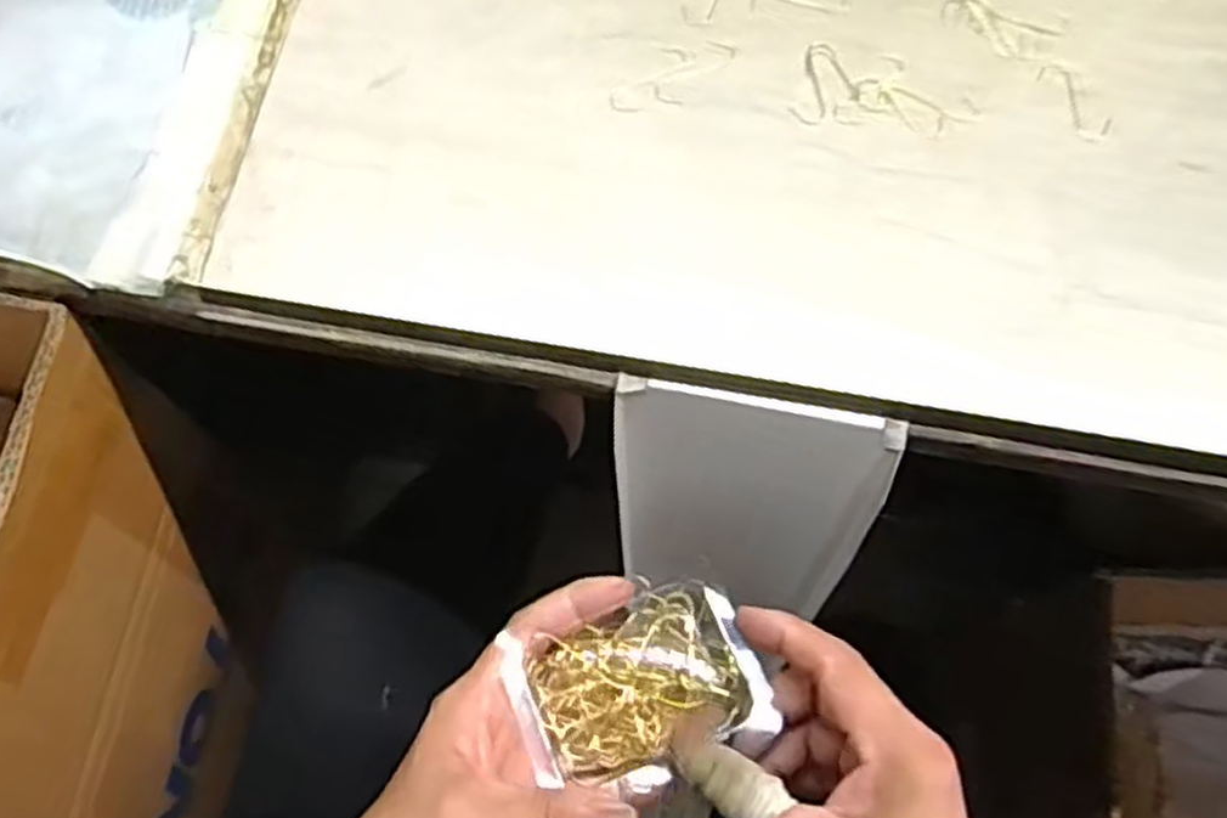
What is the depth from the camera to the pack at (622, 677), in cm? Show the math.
Edge pixels: (525, 738), (757, 657)
Physical span across the view ~ 9.3 cm
Span in the image = sqrt((757 - 525)**2 + (738 - 657)**2) = 246 px
Focal length ~ 970 px
Depth = focal length * physical span / span in the image = 970 * 9.3 / 246 = 36.7 cm
